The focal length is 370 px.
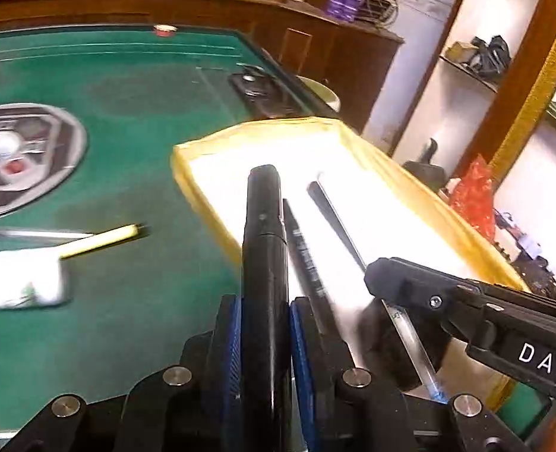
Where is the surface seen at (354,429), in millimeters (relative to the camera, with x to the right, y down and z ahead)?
(17, 43, 68)

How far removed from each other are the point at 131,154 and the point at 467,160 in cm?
120.6

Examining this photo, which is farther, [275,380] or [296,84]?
[296,84]

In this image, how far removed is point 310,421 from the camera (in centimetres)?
7.1

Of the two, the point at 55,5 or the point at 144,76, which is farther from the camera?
the point at 55,5

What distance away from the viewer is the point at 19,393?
0.477 ft

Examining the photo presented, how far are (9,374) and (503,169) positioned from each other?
4.498 ft

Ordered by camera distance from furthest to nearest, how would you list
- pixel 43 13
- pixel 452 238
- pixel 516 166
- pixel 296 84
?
pixel 516 166 > pixel 43 13 > pixel 296 84 > pixel 452 238

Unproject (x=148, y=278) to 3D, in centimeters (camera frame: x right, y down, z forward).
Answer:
(-8.6, 3.5, 22.9)

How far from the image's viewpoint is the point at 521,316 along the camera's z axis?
9.6cm

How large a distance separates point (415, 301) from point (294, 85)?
461 millimetres

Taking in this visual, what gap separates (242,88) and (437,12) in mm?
1346

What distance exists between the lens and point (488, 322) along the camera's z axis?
10.2 centimetres

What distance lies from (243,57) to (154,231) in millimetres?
449

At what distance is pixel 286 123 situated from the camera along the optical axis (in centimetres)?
34.0

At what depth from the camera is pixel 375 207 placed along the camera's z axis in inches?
13.21

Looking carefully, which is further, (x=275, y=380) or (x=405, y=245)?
(x=405, y=245)

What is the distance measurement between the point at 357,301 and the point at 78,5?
1280 millimetres

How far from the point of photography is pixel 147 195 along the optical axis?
0.28 meters

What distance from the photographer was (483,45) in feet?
3.40

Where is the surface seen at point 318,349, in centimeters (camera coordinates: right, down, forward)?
(1.1, 3.2, 9.1)

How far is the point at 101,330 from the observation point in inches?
7.55

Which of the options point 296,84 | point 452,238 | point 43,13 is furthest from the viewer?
point 43,13
